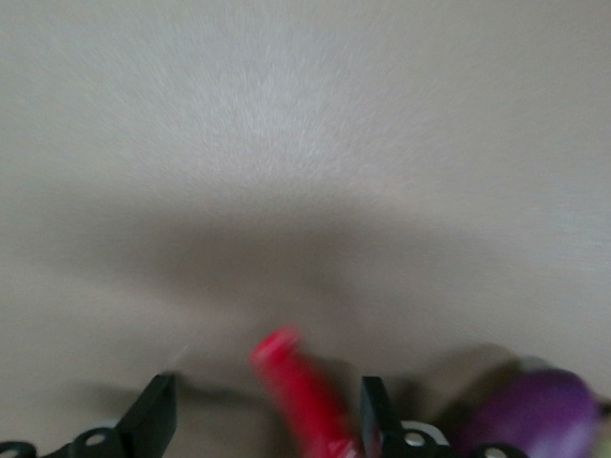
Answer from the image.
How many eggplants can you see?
There is one eggplant.

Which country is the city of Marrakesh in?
Marrakesh is in Morocco.

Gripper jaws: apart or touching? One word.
Apart

Measure how far point (445, 325) and point (257, 65) are from each other. Report lengths in cm. Reply in plain English.
Looks like 11.2 centimeters.

Based on this photo, what's the distance between the point @ (307, 409) and the eggplant @ (532, 425) in cm? Reply in plain English.
They're about 7.3 centimeters apart.

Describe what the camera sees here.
A mostly bare beige surface with soft shadows fills the view. Along the bottom edge are black gripper fingers with a blurry, glossy red elongated object between them, and a purple eggplant sits at the lower right.

Find the distance between point (356, 269) and point (18, 238). Report lengths in cm. Reply in plain English.
My estimate is 11.5 centimeters.

